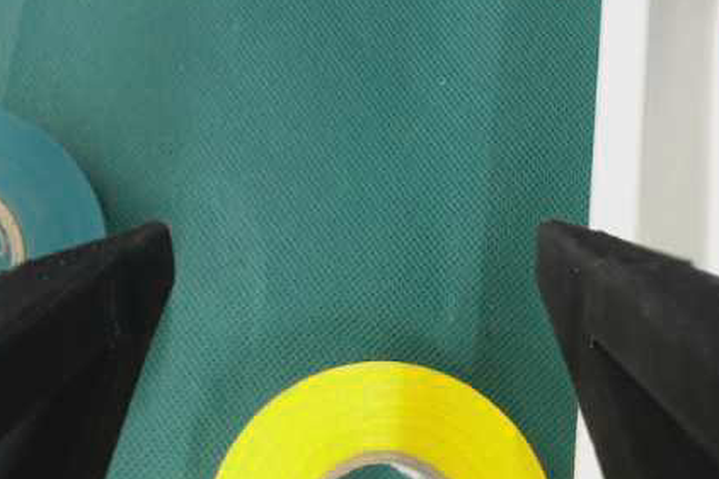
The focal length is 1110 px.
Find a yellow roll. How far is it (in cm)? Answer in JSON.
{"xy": [380, 411], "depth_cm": 23.1}
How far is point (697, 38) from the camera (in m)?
0.280
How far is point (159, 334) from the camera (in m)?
0.249
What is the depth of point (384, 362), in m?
0.234
